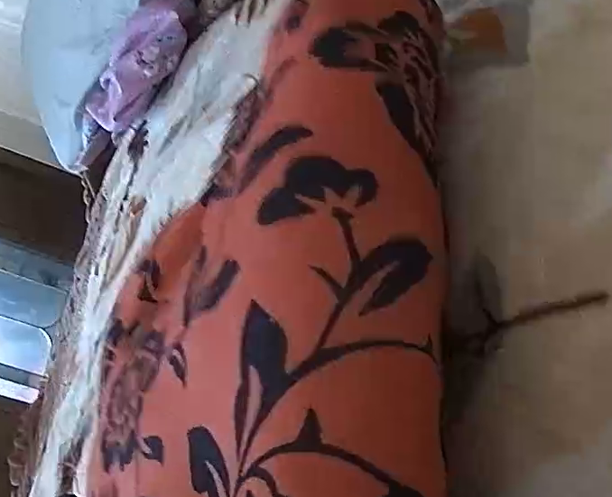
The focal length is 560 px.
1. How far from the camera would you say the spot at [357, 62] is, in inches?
roughly 6.0 inches
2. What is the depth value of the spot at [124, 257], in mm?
roughly 607 millimeters
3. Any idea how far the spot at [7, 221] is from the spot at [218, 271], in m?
roughly 1.259 meters
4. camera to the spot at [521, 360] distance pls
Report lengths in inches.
roughly 5.2 inches
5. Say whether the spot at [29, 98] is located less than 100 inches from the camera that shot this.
yes
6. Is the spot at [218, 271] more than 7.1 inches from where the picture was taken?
no
